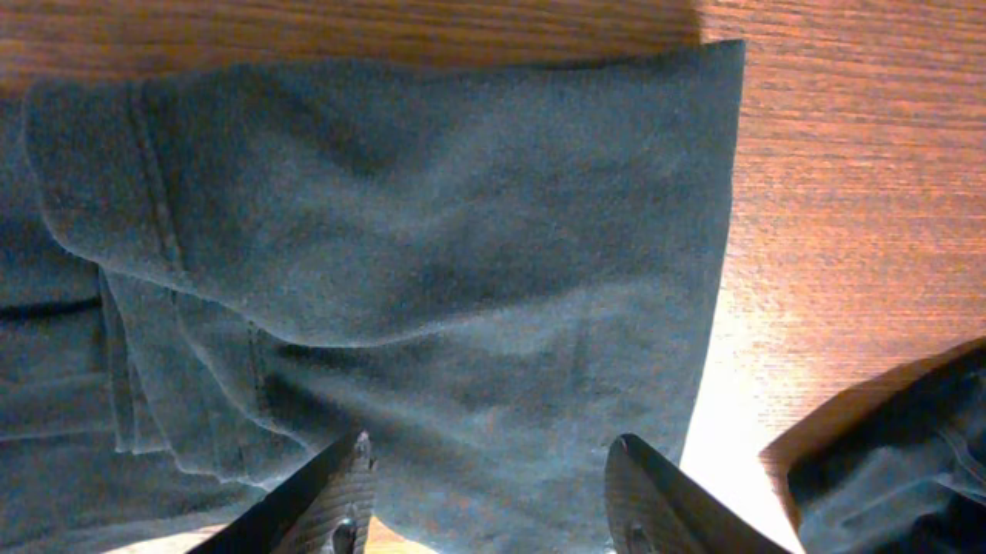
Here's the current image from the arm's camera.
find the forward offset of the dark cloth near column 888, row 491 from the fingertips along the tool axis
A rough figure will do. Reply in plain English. The fingertips would draw even with the dark cloth near column 888, row 491 after a forward move of 0.10 m.
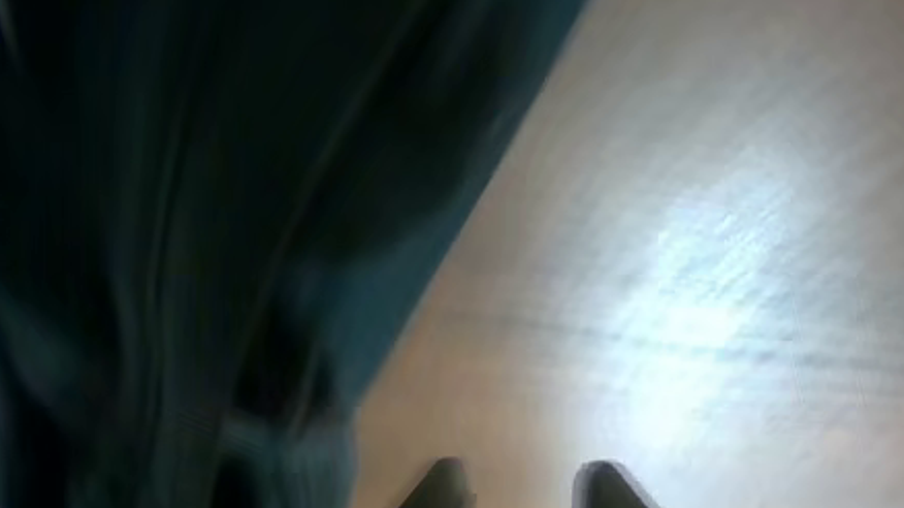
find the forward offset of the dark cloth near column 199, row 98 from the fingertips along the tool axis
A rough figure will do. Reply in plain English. The fingertips would draw even with the dark cloth near column 199, row 98 after a forward move of 0.05 m.
